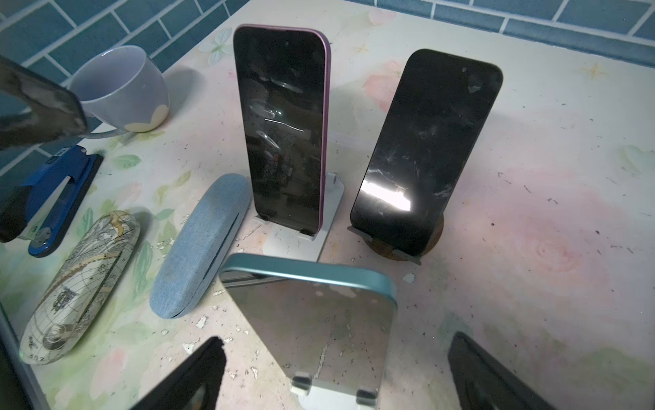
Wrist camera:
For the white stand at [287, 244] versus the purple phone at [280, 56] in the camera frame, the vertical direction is down.
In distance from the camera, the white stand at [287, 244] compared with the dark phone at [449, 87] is farther.
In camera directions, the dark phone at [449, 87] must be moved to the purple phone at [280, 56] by 123 mm left, 5 mm up and 28 mm back.
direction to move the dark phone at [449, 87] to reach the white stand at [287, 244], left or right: left
